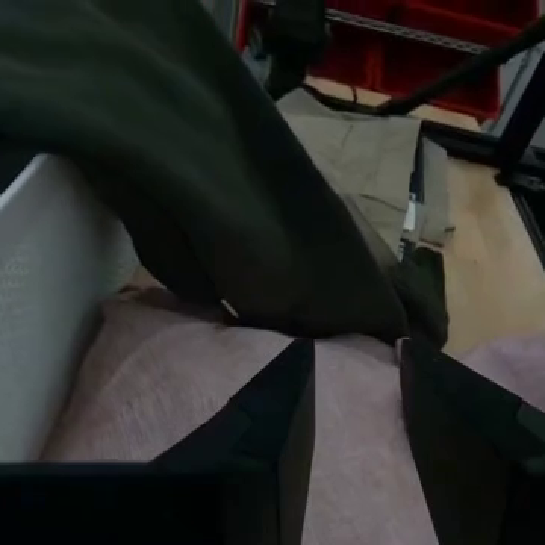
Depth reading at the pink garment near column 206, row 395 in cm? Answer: 25.9
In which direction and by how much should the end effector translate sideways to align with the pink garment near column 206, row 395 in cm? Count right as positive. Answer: -6.8
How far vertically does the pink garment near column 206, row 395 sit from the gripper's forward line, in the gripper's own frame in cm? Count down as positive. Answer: +9.2
